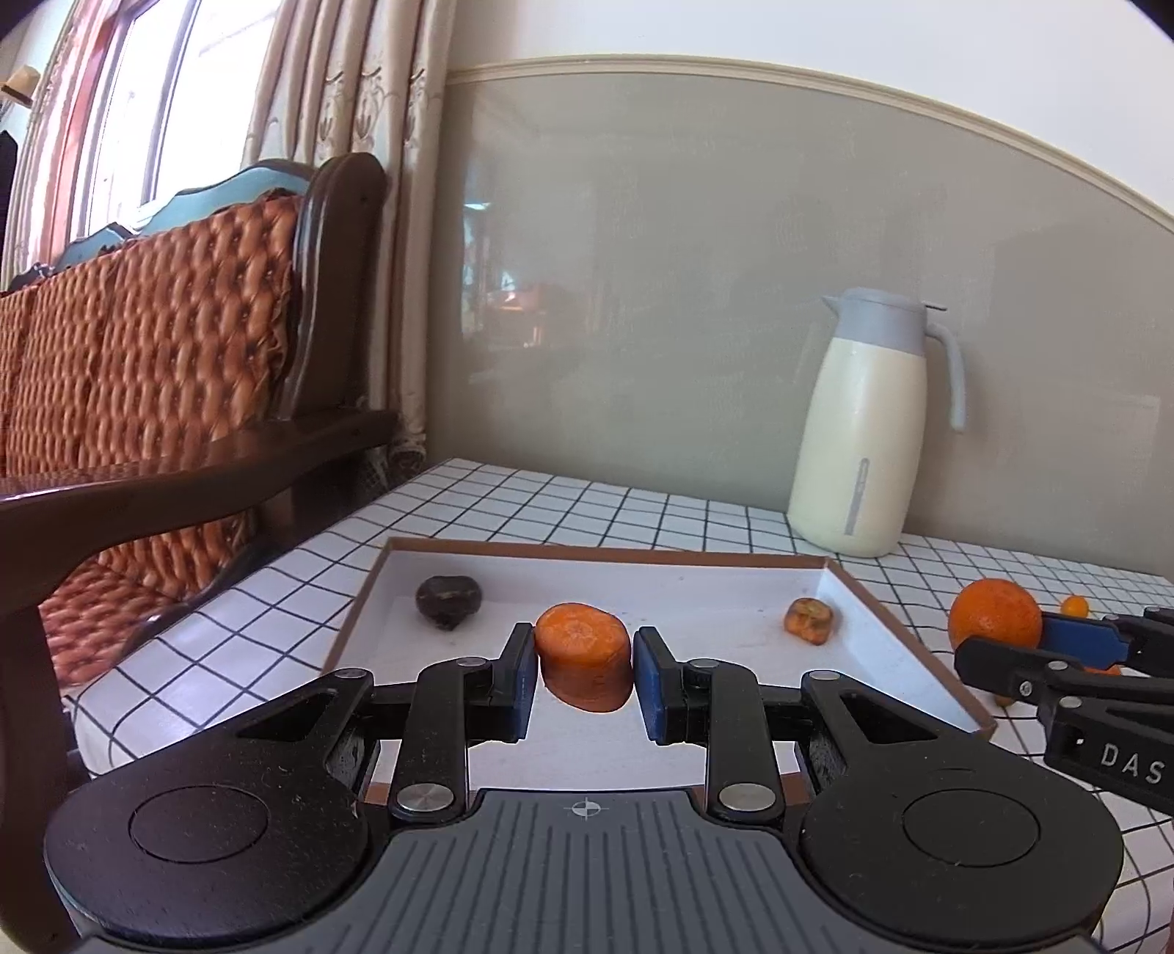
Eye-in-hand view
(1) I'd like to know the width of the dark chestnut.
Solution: 40 millimetres
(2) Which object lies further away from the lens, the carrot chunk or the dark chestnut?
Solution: the dark chestnut
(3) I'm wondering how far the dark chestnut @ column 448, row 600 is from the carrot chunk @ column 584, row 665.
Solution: 219 millimetres
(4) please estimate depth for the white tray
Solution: 293 millimetres
